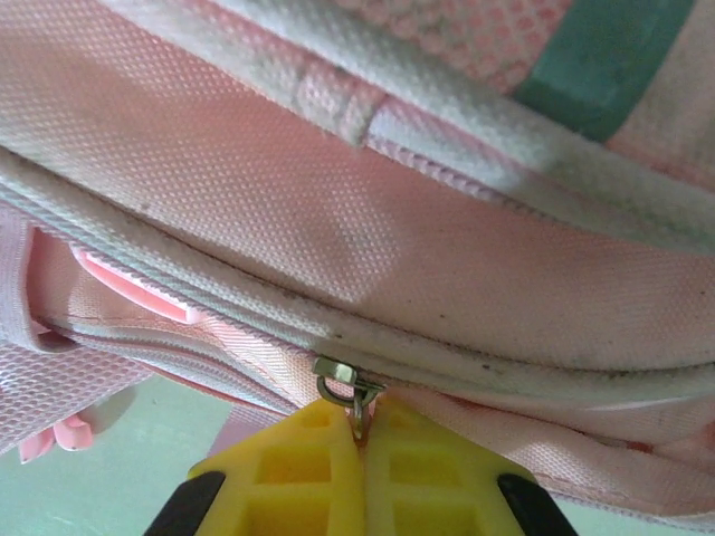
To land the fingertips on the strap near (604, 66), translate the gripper 3 centimetres right, 7 centimetres up and 1 centimetre back.
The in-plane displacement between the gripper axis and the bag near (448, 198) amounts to 1 centimetre right and 5 centimetres up.
